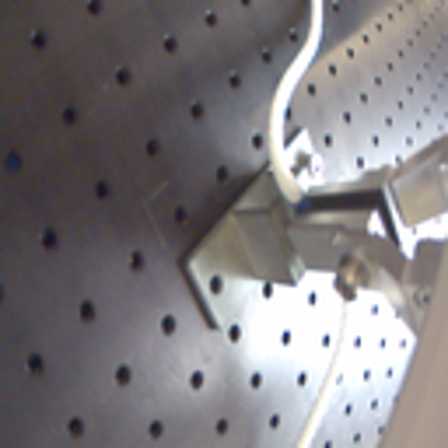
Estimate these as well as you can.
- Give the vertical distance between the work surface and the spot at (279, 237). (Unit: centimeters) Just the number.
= 2.8
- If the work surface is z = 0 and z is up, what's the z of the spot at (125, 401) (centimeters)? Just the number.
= 0.0
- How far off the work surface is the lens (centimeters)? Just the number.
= 13.5
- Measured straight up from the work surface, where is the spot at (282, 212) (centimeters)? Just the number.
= 2.9
